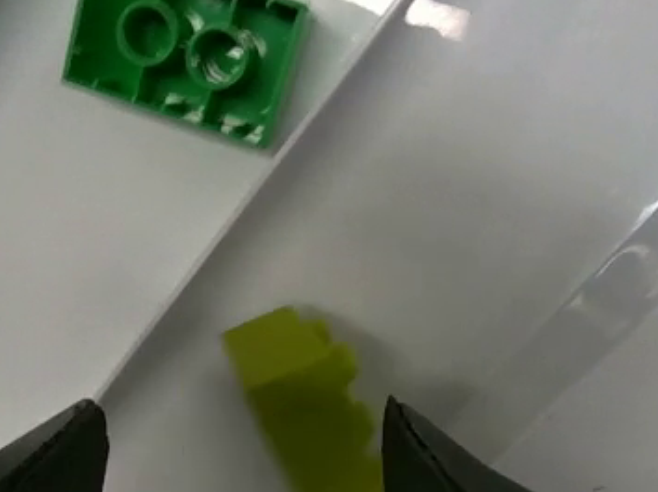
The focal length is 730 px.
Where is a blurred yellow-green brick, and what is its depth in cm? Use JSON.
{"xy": [307, 411], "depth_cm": 18.0}
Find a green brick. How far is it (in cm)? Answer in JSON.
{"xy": [186, 39], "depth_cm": 16.0}
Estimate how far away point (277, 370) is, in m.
0.176
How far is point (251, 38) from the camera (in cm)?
15.8
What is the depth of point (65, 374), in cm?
21.1
